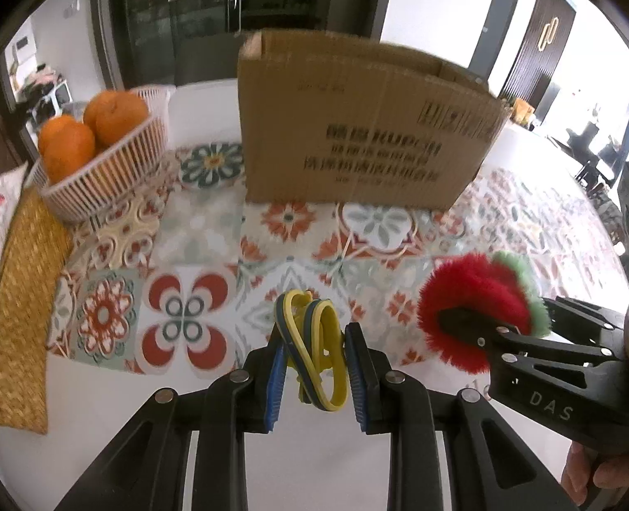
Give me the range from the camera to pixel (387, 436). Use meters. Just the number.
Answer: 0.150
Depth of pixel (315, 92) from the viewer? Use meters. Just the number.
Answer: 0.153
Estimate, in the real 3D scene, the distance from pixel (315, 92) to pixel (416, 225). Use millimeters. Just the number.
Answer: 175
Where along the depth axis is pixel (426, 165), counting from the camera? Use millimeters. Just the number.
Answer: 214
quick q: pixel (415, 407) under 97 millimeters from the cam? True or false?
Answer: true
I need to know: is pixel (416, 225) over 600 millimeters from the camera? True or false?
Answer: false
